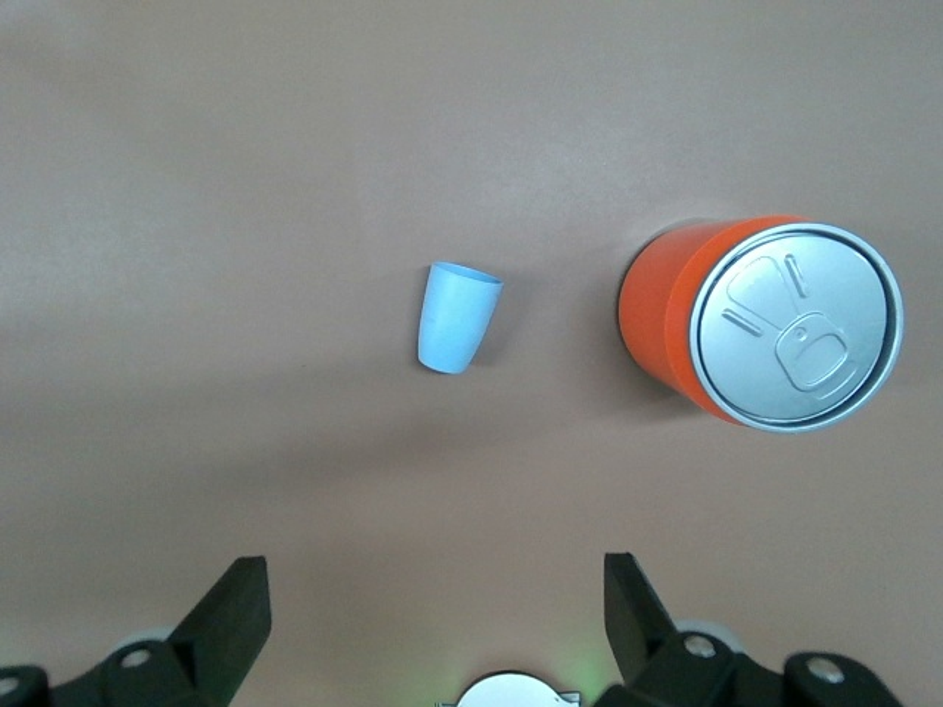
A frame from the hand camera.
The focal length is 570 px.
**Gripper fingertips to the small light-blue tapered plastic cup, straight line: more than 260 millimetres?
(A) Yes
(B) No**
A

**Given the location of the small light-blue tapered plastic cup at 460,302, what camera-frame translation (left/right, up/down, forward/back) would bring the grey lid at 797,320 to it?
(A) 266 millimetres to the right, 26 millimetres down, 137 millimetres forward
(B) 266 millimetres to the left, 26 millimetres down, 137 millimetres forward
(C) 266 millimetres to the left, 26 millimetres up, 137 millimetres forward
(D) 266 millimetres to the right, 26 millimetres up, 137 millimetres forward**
C

